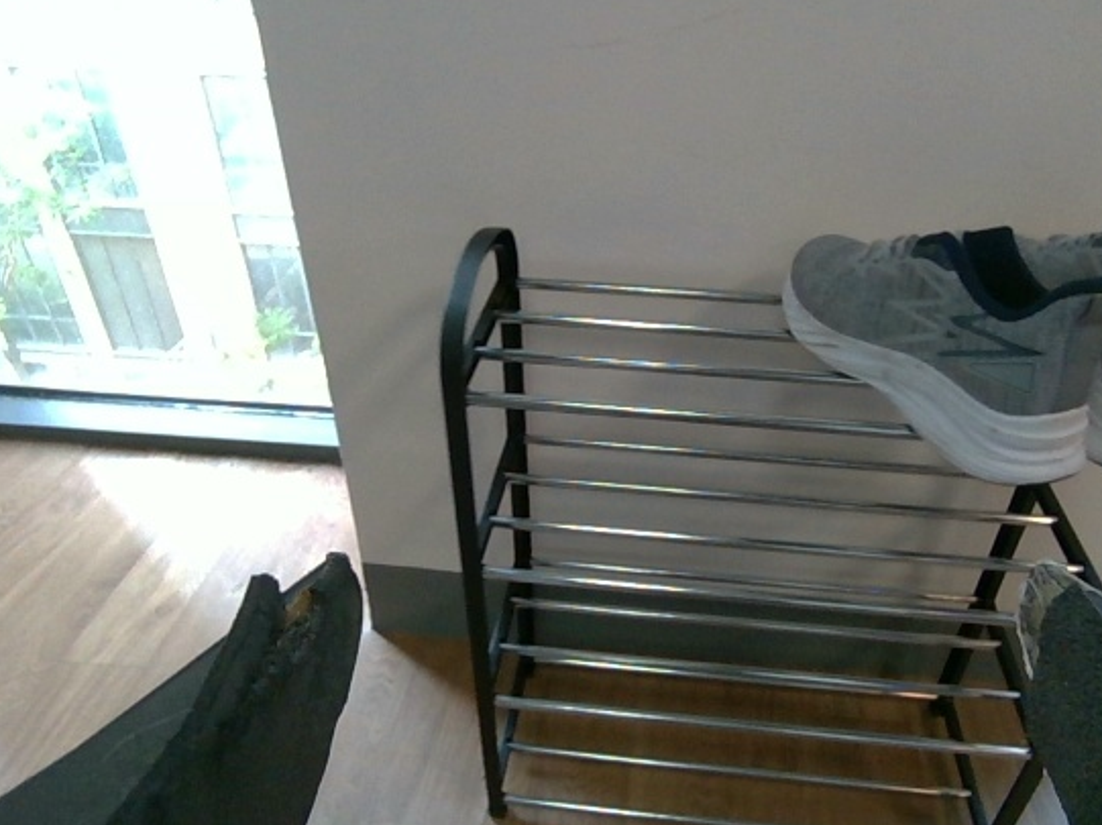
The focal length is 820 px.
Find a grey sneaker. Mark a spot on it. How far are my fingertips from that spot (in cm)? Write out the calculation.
Where the fingertips would meet: at (681, 584), depth ~ 10.2 cm
Grey sneaker: at (984, 355), depth ~ 41.0 cm
Forward = object depth - fingertip depth = 41.0 - 10.2 = 30.8 cm
Right of the fingertips ~ 18.1 cm
Down from the fingertips ~ -5.1 cm
Total distance = sqrt(forward**2 + right**2 + down**2) = sqrt(30.8**2 + 18.1**2 + (-5.1)**2) = 36.1 cm
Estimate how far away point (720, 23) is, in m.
0.539
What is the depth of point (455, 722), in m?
0.845
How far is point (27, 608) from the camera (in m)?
1.020
